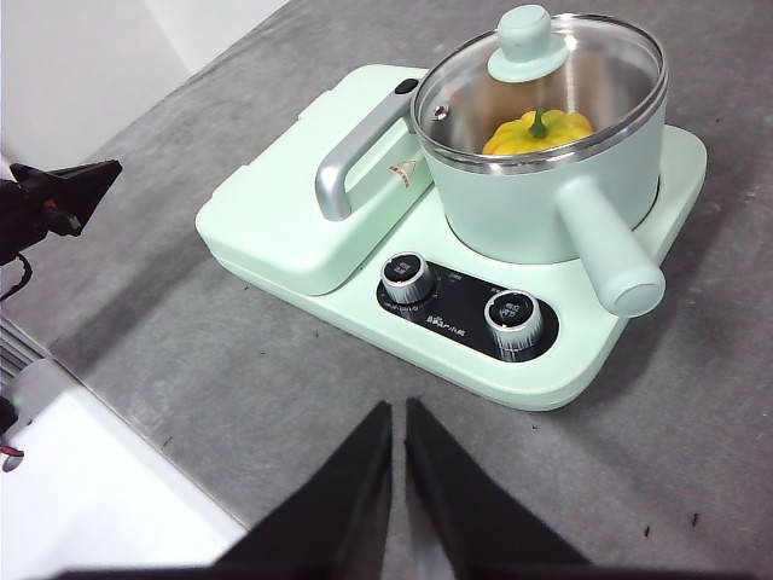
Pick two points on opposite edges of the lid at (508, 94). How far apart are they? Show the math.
True size ≈ 15.5 cm
Endpoints: (415, 121), (662, 51)
Apparent size = √((662 - 415)² + (121 - 51)²) = 257 px
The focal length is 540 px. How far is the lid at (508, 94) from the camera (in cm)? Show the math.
Distance from the camera = focal length × true size / apparent size = 540 × 15.5 / 257 = 32.6 cm
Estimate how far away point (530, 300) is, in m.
0.327
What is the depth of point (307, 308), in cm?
42.8
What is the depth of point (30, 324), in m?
0.589
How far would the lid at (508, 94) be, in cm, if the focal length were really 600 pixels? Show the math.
Distance from the camera = focal length × true size / apparent size = 600 × 15.5 / 257 = 36.2 cm
